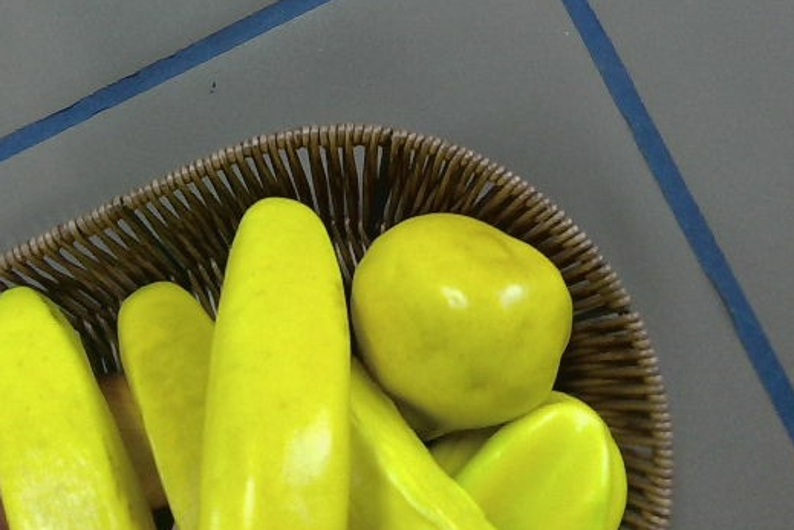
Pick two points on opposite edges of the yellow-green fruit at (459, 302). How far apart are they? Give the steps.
True span ≈ 7.2 cm
Edges: (440, 213), (486, 424)
Apparent span = √((486 - 440)² + (424 - 213)²) = 216 px
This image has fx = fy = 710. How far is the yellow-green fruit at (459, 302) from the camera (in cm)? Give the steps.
Distance = focal length · true span / apparent span = 710 · 7.2 / 216 = 23.7 cm
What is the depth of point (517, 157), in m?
0.302
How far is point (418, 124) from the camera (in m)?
0.307
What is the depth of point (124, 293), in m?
0.303
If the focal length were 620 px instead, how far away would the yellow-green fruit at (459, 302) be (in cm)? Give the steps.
Distance = focal length · true span / apparent span = 620 · 7.2 / 216 = 20.7 cm
